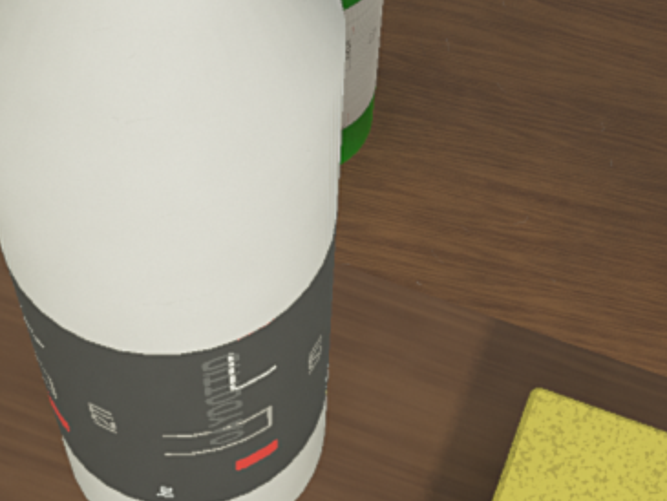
**Which is the more distant of pixel (344, 165) and the bottle at (158, 150)?
A: pixel (344, 165)
B: the bottle at (158, 150)**
A

**Tell me how far into the scene pixel (231, 35) sits, measured from the camera.
A: 33.4 cm
B: 22.8 cm
C: 48.8 cm**
A

**Straight-line distance, the bottle at (158, 150) to pixel (344, 165)?
A: 189.9 cm
B: 62.8 cm
C: 109.2 cm**
B

**From where the camera is, is pixel (143, 223) the more distant one compared to pixel (205, 463)?
A: No
B: Yes**
A

**Can you tell how far pixel (302, 485) is from the camera?
A: 11.7 cm
B: 25.6 cm
C: 55.7 cm**
C

**What's the camera's distance to pixel (181, 258)?
A: 37.2 cm
B: 87.6 cm
C: 57.1 cm**
A

**how far away is pixel (366, 92) from the camera in this shot
A: 92.3 cm
B: 192.8 cm**
A

